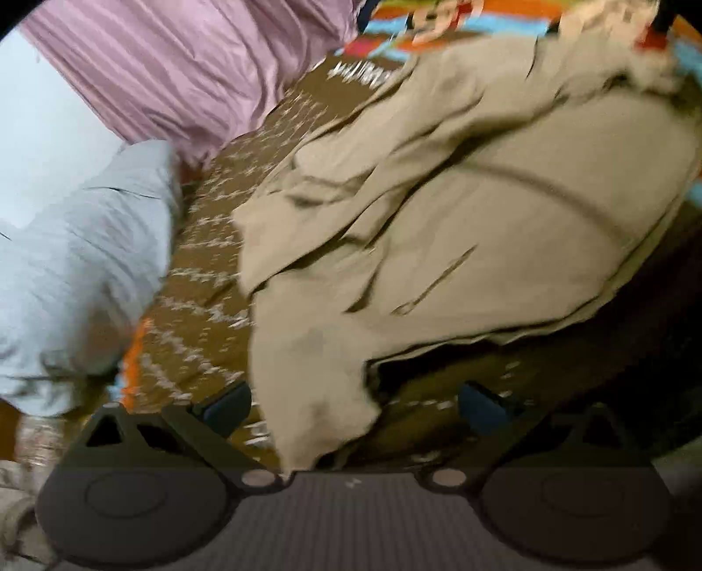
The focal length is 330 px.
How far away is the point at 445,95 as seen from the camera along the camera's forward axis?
0.995ft

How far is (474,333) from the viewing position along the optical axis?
0.16 meters

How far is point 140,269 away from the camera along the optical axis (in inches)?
26.87

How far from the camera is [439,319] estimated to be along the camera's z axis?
18.9cm

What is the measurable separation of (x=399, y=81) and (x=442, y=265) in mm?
346

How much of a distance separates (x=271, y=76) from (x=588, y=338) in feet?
4.11

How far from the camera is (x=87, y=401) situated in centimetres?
58.8

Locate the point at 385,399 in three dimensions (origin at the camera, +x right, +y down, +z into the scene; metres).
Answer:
(0.019, 0.059, 0.200)

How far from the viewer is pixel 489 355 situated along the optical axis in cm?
18.2

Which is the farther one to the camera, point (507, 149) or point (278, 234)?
point (278, 234)

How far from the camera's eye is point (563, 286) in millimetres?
149

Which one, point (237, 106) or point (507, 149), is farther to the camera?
point (237, 106)

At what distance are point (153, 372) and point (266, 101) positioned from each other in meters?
0.93

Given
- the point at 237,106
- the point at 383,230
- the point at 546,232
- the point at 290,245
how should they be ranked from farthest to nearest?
the point at 237,106
the point at 290,245
the point at 383,230
the point at 546,232

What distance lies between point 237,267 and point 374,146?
28.1 centimetres

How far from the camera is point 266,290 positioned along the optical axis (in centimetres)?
36.2

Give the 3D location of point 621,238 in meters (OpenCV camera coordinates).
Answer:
(0.153, -0.038, 0.138)

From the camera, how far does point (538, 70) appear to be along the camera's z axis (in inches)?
10.58

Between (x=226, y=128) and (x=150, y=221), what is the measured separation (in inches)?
23.63

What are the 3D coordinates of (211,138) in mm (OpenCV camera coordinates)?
(-611, -707, 1152)

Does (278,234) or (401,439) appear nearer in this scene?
(401,439)

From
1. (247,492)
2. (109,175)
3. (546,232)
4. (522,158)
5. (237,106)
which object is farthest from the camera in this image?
(237,106)

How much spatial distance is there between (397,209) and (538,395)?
202 mm
